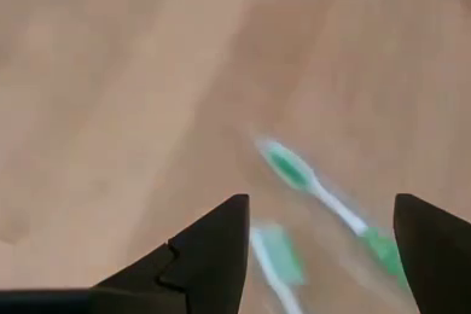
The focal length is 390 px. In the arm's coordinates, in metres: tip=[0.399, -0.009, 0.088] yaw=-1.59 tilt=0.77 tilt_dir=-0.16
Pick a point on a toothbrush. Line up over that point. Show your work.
Toothbrush: at (269, 239)
Spot straight below the gripper: (281, 251)
Error right in the picture ≈ -0.006 m
Error up in the picture ≈ 0.006 m
Picture right, in the arm's axes = (cos(yaw), sin(yaw)) = (cos(-1.59), sin(-1.59)) = (-0.019, -1.000)
Picture up, in the arm's axes = (-sin(yaw), cos(yaw)) = (1.000, -0.019)
Move = error right × picture right + error up × picture up = -0.006 × (-0.019, -1.000) + 0.006 × (1.000, -0.019) = (0.006, 0.006) m
New position = tip + move = (0.399, -0.009) + (0.006, 0.006) = (0.405, -0.003) m
Length of the move = √(0.006² + 0.006²) = 0.008 m
Lined up before moving (within 0.02 m)? 0.008 < 0.02, so yes
